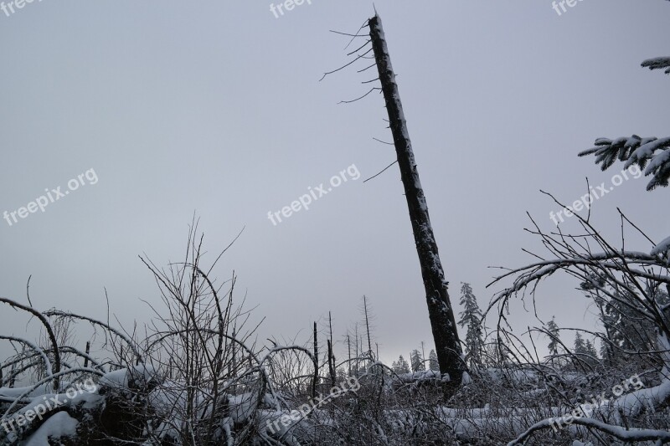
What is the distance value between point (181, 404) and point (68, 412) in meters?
0.97

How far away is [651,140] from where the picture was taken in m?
3.62

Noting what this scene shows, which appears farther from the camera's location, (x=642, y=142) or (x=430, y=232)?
(x=430, y=232)

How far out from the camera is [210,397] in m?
2.86

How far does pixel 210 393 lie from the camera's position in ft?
9.70

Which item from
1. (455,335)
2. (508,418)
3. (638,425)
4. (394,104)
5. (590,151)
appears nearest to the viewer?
(638,425)

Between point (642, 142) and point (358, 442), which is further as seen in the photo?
point (642, 142)

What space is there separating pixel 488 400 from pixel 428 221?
9.94ft

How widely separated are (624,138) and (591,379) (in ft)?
8.74

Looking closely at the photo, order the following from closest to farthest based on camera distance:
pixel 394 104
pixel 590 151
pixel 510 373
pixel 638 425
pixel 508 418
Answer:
pixel 638 425 < pixel 508 418 < pixel 510 373 < pixel 590 151 < pixel 394 104

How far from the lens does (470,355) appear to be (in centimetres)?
389

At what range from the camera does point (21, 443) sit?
276 centimetres

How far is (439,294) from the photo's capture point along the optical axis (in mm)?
5527

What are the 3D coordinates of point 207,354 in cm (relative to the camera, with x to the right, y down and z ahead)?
(-105, 108, 289)

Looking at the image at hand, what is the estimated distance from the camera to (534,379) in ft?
13.5

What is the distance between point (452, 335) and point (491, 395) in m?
1.97

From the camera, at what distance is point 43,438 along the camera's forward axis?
9.03 ft

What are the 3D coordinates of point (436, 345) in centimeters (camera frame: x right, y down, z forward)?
(154, 185, 534)

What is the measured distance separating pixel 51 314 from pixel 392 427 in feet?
14.4

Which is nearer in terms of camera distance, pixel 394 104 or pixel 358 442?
pixel 358 442

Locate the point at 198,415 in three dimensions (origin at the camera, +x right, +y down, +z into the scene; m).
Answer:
(-1.20, 1.68, 3.08)

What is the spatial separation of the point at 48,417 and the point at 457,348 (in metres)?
4.76

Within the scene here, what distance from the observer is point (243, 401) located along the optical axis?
3426 millimetres
